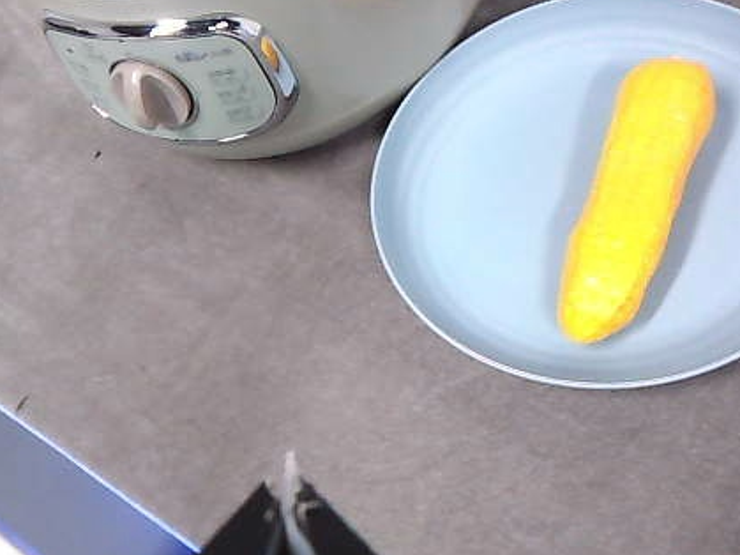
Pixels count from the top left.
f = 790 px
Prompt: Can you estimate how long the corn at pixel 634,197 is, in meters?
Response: 0.128 meters.

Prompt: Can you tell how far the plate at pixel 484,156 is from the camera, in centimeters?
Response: About 39.3 centimeters from the camera.

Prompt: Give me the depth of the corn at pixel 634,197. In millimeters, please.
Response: Roughly 326 millimeters from the viewpoint.

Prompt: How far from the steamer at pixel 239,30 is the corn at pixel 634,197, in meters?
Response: Around 0.176 meters.

